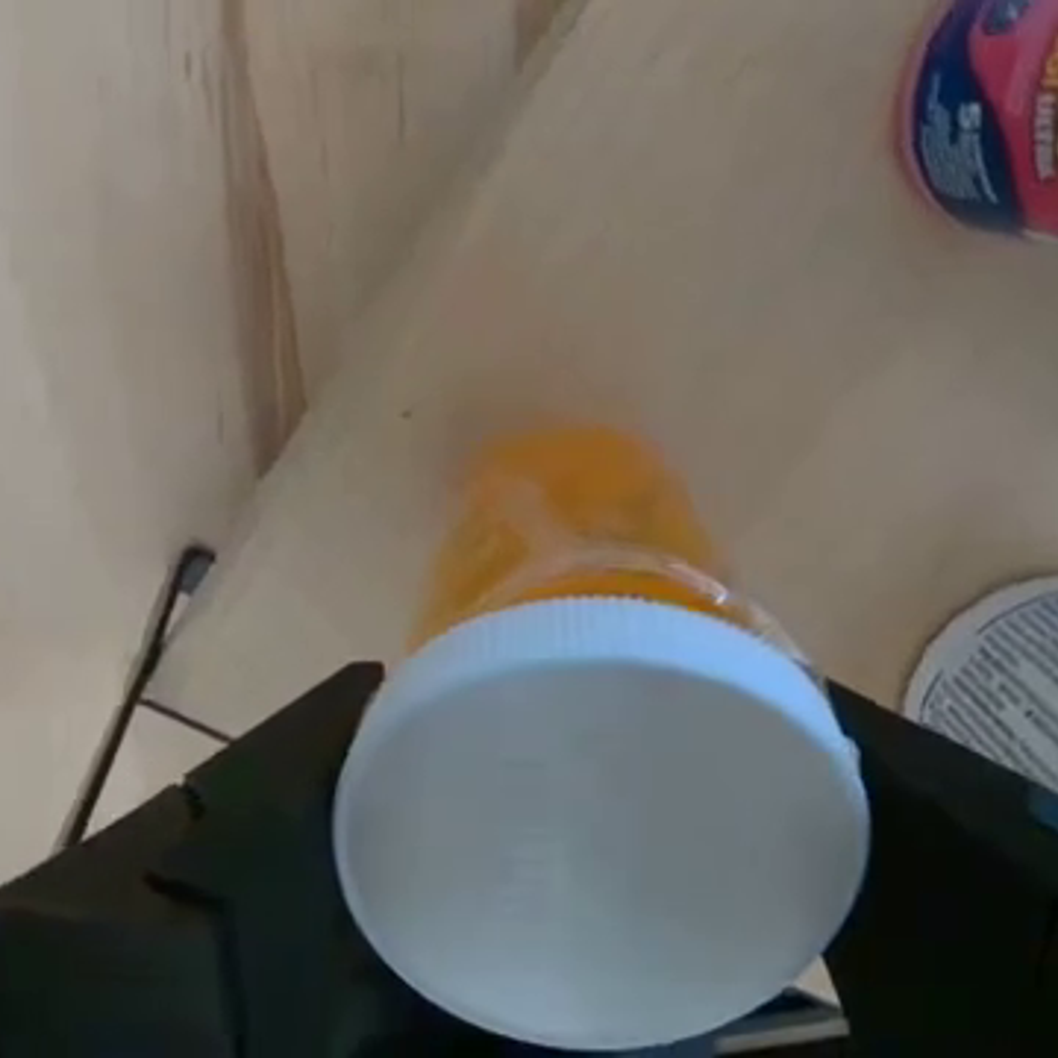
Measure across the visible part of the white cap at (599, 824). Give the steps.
Real span ≈ 4.1 cm
Edge pixels: (336, 824), (868, 824)
Span in the image = 868 - 336 = 532 px
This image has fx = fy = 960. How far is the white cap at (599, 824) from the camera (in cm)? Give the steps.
Distance from the camera = focal length · real span / span in the image = 960 · 4.1 / 532 = 7.4 cm
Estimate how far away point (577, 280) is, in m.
0.139
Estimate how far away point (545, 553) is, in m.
0.093
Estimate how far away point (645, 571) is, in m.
0.084
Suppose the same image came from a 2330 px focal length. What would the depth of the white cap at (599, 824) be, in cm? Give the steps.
Distance from the camera = focal length · real span / span in the image = 2330 · 4.1 / 532 = 18.0 cm
